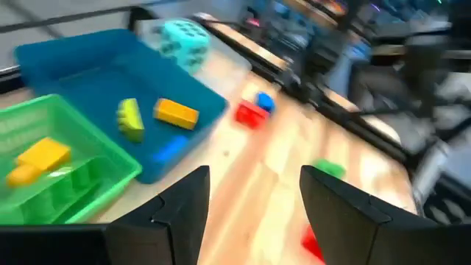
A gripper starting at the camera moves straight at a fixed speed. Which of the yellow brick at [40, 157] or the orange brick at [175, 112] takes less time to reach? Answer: the yellow brick
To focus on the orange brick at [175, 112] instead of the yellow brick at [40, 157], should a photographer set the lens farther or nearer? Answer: farther
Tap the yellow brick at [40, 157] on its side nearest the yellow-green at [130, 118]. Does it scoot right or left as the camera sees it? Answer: left
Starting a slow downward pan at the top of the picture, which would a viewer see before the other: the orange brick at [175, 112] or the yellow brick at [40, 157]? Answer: the orange brick
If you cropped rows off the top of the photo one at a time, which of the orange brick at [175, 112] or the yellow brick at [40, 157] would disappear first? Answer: the orange brick
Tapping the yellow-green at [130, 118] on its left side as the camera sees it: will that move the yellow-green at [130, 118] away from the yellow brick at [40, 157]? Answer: yes
